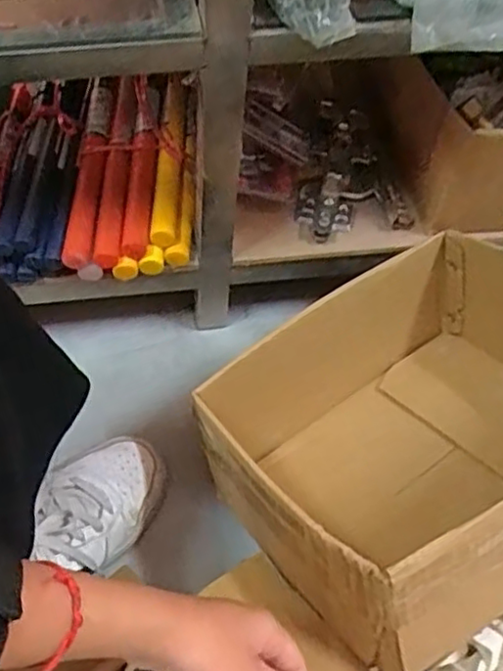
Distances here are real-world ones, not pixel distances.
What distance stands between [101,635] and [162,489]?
282 millimetres

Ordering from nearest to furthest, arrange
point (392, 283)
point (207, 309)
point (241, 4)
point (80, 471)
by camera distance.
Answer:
point (241, 4) → point (80, 471) → point (392, 283) → point (207, 309)

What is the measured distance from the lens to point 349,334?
0.607 m

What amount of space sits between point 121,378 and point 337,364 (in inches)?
8.45

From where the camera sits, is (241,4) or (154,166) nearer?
(241,4)

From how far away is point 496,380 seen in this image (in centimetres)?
63.1

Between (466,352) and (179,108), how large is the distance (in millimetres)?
368

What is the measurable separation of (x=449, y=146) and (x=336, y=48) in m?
0.165

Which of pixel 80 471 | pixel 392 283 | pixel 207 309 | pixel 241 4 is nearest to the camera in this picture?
pixel 241 4

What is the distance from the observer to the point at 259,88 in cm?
61.0

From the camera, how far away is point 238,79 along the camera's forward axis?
1.449ft

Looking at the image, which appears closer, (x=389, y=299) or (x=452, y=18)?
(x=452, y=18)

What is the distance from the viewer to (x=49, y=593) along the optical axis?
0.273 m

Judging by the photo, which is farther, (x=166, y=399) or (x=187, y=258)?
(x=166, y=399)

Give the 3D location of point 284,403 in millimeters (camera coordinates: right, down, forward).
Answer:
(28, 60, 601)

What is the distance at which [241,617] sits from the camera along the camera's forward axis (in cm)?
35.6

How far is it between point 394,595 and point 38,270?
38.1 centimetres

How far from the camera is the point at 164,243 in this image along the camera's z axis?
22.88 inches

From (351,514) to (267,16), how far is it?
0.385 meters

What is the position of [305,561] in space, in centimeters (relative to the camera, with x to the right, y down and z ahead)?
(3.4, 14.7, 44.3)

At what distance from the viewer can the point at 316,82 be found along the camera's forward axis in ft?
2.234

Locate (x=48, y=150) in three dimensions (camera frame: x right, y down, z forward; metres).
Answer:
(-0.195, -0.178, 0.611)

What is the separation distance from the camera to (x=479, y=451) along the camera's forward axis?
58.1 cm
